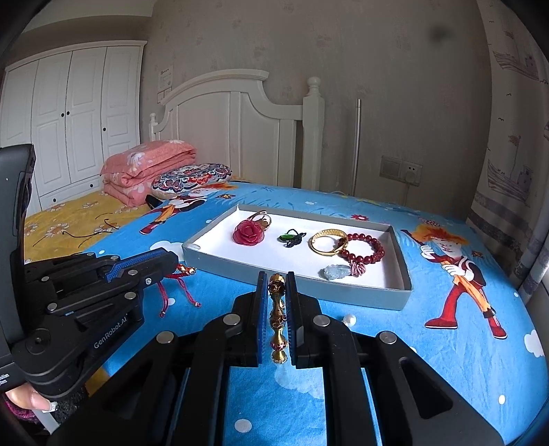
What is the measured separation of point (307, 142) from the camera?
0.843 m

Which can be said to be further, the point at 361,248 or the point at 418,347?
the point at 361,248

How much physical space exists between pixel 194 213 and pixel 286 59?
870mm

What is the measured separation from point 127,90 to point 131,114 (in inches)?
10.92

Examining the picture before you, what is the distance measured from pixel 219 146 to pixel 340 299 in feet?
3.734

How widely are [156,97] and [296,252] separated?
6.477ft

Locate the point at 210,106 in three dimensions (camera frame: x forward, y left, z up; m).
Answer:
(1.087, 0.374, 0.690)

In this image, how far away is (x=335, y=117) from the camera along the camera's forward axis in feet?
2.624

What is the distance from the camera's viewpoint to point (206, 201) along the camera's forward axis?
1.677 feet

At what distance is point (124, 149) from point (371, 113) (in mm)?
2203

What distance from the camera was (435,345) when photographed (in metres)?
0.149

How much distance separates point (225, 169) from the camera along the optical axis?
0.931 meters

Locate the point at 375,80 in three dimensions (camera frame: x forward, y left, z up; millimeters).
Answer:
(644, -400, 570)

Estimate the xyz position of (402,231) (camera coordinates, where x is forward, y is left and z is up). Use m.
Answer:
(0.381, -0.262, -0.017)

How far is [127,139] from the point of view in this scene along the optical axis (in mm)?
1706

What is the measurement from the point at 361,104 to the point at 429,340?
0.845 metres

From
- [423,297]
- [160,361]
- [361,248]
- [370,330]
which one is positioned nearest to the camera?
[160,361]

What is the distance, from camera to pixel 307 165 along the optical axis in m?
0.883

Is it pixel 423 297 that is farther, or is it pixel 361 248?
pixel 361 248

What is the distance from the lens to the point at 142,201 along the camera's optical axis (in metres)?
0.974

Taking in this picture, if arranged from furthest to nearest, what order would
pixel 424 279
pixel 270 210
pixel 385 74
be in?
1. pixel 385 74
2. pixel 270 210
3. pixel 424 279

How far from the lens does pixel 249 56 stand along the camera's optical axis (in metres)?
0.892
